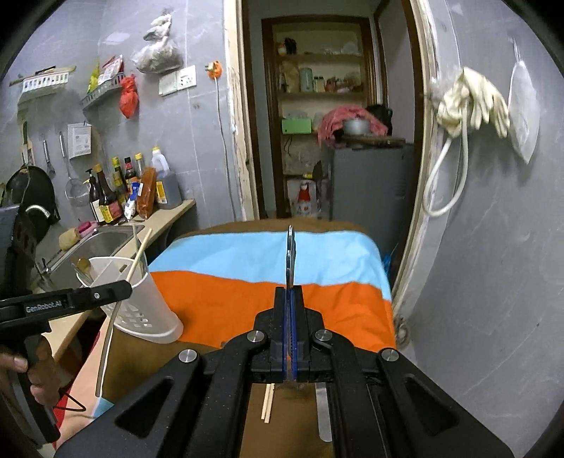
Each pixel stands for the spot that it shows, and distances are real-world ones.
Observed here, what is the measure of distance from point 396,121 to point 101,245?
191.4 centimetres

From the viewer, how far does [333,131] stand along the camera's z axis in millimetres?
1521

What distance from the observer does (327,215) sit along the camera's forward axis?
1.594 meters

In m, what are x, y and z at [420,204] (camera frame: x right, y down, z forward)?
(0.555, -0.132, 0.746)

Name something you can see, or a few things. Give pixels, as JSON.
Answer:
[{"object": "fork", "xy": [290, 257]}]

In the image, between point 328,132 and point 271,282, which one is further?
point 328,132

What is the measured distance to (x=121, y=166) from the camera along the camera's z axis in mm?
784

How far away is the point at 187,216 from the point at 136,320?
0.707 meters

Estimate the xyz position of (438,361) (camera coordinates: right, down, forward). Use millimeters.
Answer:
(669, 536, 638)

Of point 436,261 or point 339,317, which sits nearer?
point 339,317

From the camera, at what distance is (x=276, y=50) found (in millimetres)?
1402

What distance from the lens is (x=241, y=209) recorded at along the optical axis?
0.854m

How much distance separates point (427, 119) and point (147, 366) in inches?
40.65

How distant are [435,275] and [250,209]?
0.878 m

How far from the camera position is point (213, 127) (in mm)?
686

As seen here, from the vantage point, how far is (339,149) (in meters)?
1.004

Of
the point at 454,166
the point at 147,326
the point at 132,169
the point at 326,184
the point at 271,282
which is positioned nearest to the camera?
the point at 147,326

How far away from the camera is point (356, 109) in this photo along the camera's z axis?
140.5 centimetres
